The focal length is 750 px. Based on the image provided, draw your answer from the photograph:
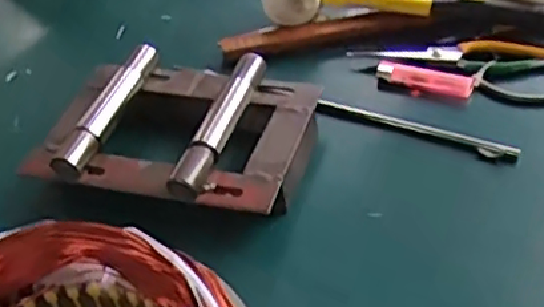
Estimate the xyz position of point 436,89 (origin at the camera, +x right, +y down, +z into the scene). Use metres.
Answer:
(0.133, -0.051, 0.596)

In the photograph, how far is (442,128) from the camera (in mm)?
560

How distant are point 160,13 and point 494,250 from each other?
406 mm

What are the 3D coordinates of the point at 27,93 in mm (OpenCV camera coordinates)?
(-220, -54, 685)

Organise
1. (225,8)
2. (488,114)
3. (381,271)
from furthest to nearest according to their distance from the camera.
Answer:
(225,8) > (488,114) > (381,271)

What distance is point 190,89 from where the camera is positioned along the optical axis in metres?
0.596

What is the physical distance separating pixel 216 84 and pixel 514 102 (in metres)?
0.235

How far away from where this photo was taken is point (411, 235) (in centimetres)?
51.6

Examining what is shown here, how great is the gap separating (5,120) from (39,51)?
0.291 feet

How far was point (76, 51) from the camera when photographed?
0.717 meters

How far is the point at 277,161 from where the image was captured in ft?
1.714

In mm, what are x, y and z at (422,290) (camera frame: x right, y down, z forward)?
(101, 92, 500)

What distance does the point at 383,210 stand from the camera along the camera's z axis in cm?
52.0

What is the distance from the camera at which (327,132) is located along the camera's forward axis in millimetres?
580

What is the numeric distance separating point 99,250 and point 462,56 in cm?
40.8

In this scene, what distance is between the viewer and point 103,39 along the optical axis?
727mm

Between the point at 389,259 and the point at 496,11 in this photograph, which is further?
the point at 496,11

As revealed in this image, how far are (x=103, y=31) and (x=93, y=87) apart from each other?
14.0cm

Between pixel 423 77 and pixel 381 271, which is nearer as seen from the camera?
pixel 381 271

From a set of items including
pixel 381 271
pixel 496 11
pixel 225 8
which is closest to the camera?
pixel 381 271

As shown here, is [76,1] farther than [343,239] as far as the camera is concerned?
Yes

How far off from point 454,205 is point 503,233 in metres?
0.039

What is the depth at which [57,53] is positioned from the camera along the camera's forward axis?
0.713 metres
